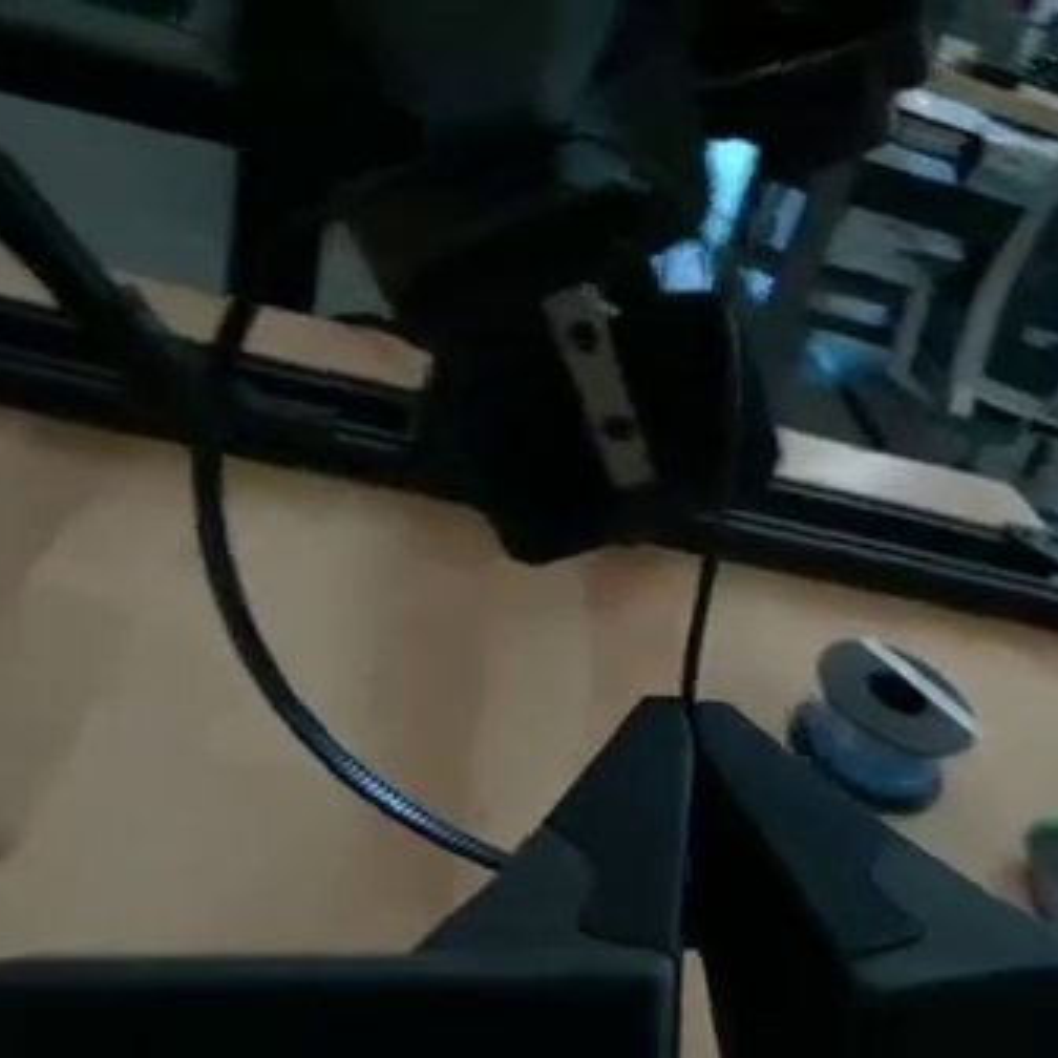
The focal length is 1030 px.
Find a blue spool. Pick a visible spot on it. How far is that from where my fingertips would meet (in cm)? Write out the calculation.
Where the fingertips would meet: at (691, 746), depth ≈ 10.9 cm
Blue spool: at (883, 722), depth ≈ 39.1 cm
Forward = object depth - fingertip depth = 39.1 - 10.9 = 28.2 cm
Right of the fingertips ≈ 10.1 cm
Down from the fingertips ≈ 3.9 cm
Distance = √(forward² + right² + down²) = √(28.2² + 10.1² + 3.9²) = 30.2 cm
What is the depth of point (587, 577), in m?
0.48
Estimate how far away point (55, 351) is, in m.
0.46
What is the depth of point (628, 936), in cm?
6.0
